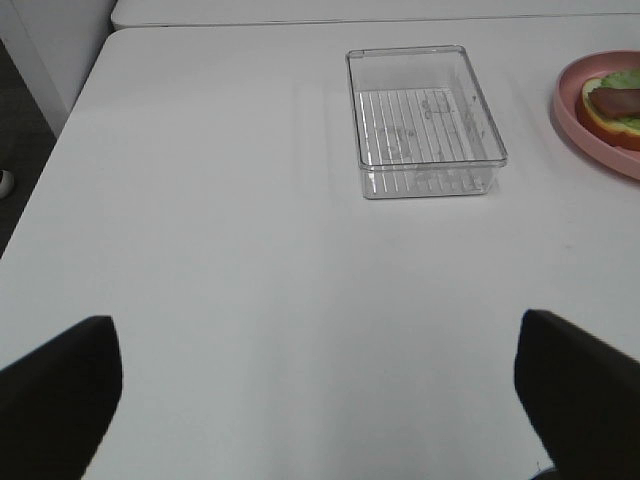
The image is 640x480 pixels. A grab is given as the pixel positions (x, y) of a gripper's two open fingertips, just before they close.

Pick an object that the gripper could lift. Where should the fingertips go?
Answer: [[443, 108], [503, 122]]

